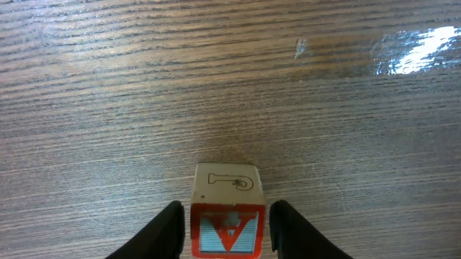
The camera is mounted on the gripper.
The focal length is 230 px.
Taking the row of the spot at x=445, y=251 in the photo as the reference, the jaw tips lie above it.
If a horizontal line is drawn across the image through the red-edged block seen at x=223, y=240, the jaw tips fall above it.
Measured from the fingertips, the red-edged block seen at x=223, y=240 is 1 centimeter away.
